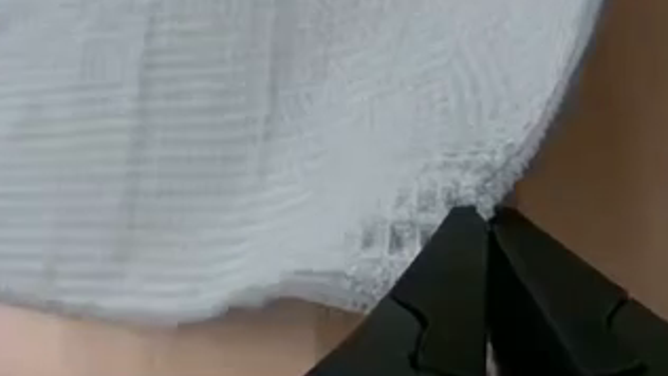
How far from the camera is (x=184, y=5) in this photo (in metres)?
0.334

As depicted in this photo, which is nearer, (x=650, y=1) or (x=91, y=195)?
(x=650, y=1)

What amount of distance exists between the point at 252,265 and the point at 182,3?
13.6cm

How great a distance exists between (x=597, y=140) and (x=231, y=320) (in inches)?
6.51

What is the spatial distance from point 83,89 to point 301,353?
17.6 centimetres

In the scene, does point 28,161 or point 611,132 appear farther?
point 28,161

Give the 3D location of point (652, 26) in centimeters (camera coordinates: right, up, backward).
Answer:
(12.0, 6.1, -24.1)

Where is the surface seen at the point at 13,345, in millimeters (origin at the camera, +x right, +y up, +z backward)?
(-153, -75, -358)

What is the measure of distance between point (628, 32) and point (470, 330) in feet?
0.707

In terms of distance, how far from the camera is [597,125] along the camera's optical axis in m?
0.246

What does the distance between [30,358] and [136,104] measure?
131 millimetres

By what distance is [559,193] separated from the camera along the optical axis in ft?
0.818

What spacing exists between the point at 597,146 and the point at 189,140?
0.579 feet

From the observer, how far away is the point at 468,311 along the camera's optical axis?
7.1 cm

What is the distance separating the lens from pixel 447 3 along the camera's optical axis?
25.9 centimetres

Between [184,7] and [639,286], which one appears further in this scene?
[184,7]

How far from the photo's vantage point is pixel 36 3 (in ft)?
1.278

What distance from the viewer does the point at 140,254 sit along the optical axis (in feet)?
1.052

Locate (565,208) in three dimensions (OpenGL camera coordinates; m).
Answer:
(0.086, -0.008, -0.248)

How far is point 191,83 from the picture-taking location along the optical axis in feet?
1.055

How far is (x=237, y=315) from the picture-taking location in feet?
0.972
